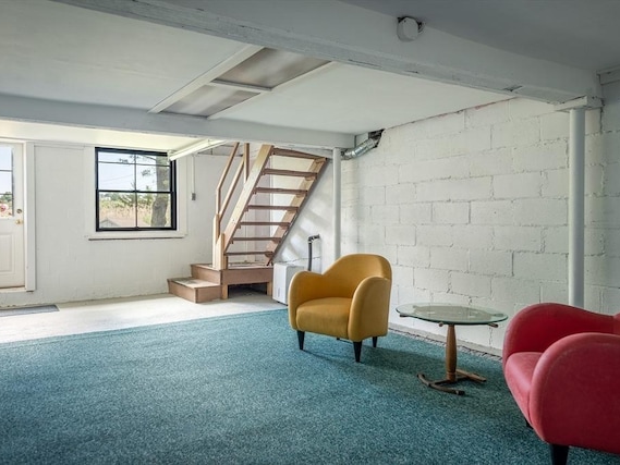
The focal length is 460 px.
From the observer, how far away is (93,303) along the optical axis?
6137 millimetres

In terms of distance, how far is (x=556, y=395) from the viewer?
1881 mm

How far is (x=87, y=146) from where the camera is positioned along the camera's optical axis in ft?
20.8

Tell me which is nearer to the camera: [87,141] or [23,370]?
[23,370]

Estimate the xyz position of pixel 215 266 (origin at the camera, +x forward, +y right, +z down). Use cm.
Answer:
(648, -136, 48)

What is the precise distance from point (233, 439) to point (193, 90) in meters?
2.40

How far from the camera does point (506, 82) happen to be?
2.74 m

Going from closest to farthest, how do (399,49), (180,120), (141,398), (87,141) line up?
(399,49) → (141,398) → (180,120) → (87,141)

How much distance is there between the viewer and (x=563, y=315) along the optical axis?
2.46 metres

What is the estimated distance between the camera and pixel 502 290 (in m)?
3.78

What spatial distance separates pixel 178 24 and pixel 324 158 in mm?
4016

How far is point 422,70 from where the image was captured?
249 cm

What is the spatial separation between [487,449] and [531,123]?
246cm

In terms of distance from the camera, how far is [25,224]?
19.3 ft

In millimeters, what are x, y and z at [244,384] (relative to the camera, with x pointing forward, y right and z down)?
(3044, -439, 1021)

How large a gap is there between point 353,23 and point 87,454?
7.77ft

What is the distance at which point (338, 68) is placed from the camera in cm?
293

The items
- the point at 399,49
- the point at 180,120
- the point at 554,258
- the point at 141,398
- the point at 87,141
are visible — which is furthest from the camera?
the point at 87,141

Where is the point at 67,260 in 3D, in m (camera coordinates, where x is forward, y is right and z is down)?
(6.22, -3.37, 0.39)

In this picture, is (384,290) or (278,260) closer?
(384,290)

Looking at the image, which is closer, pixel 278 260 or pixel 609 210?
pixel 609 210

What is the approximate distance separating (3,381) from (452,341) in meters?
3.08

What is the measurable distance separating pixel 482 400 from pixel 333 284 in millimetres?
1647
